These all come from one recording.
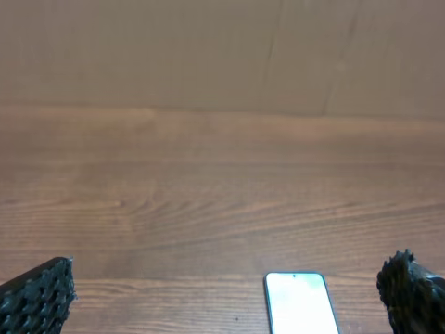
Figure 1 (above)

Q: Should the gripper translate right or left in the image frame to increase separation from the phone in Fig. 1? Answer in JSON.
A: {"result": "left"}
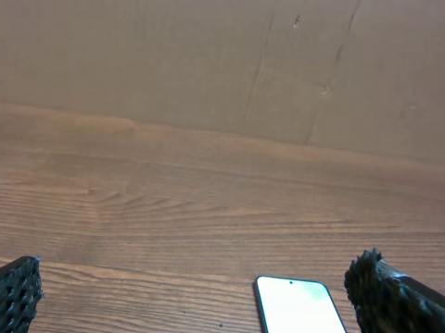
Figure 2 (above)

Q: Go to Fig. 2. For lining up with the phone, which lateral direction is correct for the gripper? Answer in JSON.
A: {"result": "right"}
